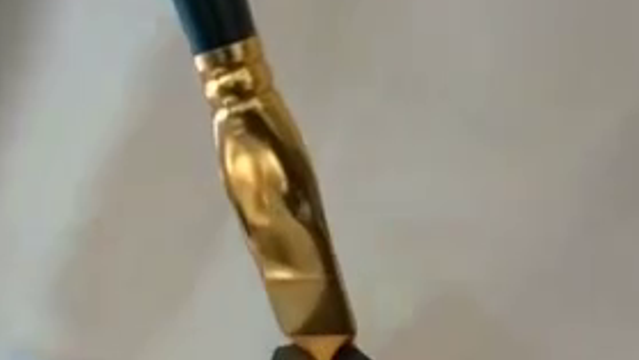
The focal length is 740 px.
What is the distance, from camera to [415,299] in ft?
0.576

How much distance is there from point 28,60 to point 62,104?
15 millimetres

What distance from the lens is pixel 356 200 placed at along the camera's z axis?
173 mm

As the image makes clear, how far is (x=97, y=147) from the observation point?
0.665 ft

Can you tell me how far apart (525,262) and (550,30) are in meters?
0.048

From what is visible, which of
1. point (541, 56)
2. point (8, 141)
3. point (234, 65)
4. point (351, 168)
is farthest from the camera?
point (8, 141)

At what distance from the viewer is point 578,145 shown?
148 millimetres

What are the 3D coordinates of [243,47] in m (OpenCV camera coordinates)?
(-0.009, -0.015, 0.089)

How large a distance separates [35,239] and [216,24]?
167mm

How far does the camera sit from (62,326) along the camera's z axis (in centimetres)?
24.0

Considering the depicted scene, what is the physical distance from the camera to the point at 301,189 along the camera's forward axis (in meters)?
0.092

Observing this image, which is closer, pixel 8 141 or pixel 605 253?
pixel 605 253

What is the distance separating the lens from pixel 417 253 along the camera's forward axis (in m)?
0.171

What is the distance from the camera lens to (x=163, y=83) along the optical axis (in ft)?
0.607

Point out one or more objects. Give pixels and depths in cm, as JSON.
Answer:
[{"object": "thin dark-handled paintbrush", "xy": [218, 37], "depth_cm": 8.7}, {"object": "gold ferrule", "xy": [308, 319], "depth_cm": 9.5}]

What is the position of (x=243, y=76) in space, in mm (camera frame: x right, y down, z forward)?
(-9, -12, 89)

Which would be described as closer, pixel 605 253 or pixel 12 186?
pixel 605 253

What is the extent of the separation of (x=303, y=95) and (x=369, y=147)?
19 millimetres
